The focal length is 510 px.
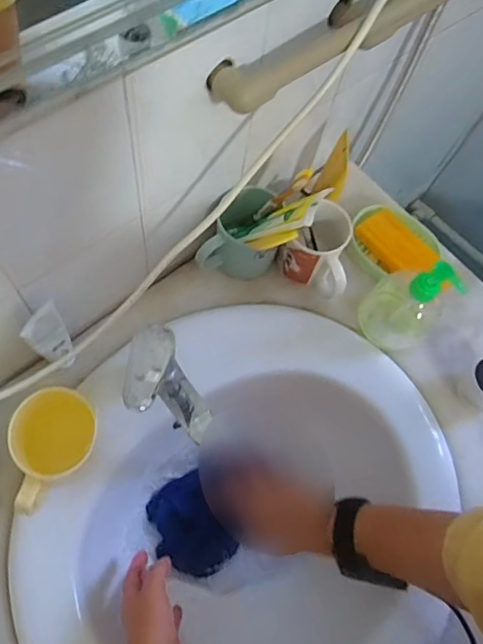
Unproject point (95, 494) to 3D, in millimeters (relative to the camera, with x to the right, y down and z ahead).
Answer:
(-171, 197, 606)

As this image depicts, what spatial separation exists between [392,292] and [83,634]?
530mm

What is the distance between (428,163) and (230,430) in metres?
1.25

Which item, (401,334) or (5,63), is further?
(401,334)

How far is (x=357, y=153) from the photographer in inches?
31.64

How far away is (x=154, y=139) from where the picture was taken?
1.770 ft

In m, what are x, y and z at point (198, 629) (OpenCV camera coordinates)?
(-0.054, 0.358, 0.649)

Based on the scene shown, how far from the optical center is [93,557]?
600mm

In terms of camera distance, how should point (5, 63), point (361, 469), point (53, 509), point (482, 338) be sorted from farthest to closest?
point (482, 338) > point (361, 469) > point (53, 509) > point (5, 63)

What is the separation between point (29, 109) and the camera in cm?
32.2

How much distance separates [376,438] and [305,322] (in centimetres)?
16.2

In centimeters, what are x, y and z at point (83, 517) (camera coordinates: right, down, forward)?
(-17.9, 21.7, 58.9)

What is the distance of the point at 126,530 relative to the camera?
2.189 feet

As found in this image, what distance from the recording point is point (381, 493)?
0.65 meters

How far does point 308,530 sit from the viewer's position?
0.67 meters

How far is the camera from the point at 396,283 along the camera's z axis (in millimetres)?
695

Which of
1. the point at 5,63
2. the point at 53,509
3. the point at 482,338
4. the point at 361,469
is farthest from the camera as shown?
the point at 482,338

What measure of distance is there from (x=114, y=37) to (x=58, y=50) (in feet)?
0.13

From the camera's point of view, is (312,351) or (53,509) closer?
(53,509)

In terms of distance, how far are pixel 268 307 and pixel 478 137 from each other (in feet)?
3.87

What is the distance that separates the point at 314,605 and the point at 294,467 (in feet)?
0.48

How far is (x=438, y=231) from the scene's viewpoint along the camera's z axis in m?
1.57

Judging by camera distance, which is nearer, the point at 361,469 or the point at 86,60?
the point at 86,60
